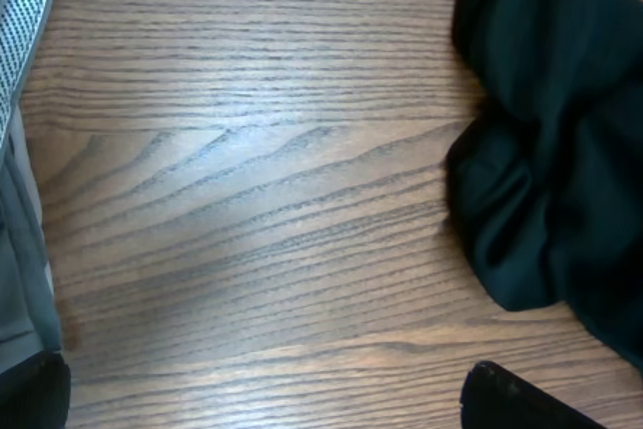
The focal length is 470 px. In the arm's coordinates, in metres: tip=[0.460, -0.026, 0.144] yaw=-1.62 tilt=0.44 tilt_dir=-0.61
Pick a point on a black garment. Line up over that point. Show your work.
Black garment: at (591, 154)
Spot straight below the gripper: (195, 250)
Gap right in the image ≈ 0.192 m
Gap up in the image ≈ 0.052 m
Image right, in the arm's axes = (cos(yaw), sin(yaw)) = (cos(-1.62), sin(-1.62)) = (-0.049, -0.999)
Image up, in the arm's axes = (-sin(yaw), cos(yaw)) = (0.999, -0.049)
Move = gap right × image right + gap up × image up = 0.192 × (-0.049, -0.999) + 0.052 × (0.999, -0.049) = (0.043, -0.194) m
Goal = tip + move = (0.460, -0.026) + (0.043, -0.194) = (0.503, -0.220) m
Length of the move = √(0.043² + (-0.194)²) = 0.199 m
Already lined up (within 0.02 m)? 0.199 ≥ 0.02, so no
